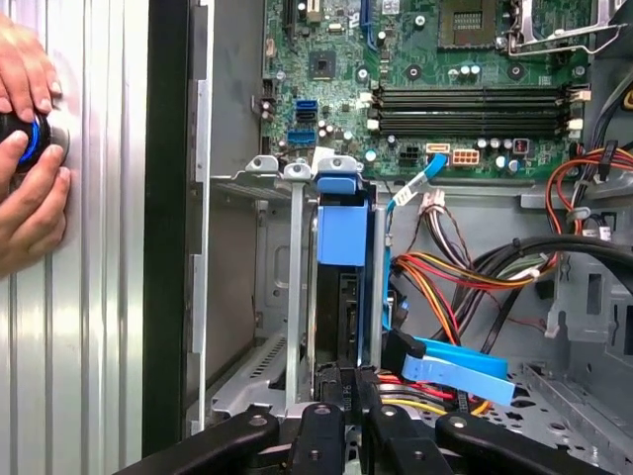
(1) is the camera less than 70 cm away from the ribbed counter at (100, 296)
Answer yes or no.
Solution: yes
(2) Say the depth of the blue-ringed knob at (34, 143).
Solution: around 34.4 cm
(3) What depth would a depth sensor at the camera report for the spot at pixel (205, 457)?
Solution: around 8.9 cm
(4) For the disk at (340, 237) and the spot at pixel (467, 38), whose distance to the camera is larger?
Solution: the spot at pixel (467, 38)
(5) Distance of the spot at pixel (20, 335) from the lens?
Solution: around 38.4 cm
